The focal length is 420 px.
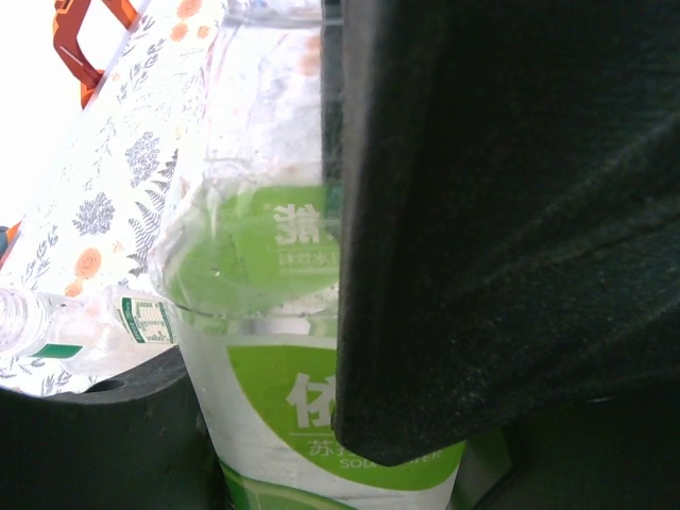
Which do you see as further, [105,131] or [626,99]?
[105,131]

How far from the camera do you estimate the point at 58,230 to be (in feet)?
1.684

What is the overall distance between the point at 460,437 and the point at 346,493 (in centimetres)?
3.4

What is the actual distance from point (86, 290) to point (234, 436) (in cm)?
48.2

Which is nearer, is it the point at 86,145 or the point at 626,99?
the point at 626,99

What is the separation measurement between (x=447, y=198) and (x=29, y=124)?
0.669m

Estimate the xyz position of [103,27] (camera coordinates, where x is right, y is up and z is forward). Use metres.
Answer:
(-0.326, 0.321, 0.577)

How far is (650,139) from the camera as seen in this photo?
0.107ft

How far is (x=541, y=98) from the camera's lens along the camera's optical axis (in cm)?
3.1

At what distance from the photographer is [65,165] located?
21.26 inches

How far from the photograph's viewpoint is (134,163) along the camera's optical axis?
1.660 feet

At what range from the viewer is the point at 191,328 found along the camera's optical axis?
0.064 metres

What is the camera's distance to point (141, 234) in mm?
474

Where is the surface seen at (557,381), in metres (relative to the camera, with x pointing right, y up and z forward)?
(0.025, -0.014, 0.047)

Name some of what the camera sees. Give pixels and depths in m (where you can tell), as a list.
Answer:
- clear bottle [74,329]
- short green-labelled bottle [266,425]: 0.071 m

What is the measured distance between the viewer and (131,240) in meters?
0.476

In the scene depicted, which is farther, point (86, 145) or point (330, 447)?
point (86, 145)

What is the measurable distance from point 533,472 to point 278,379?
0.041m
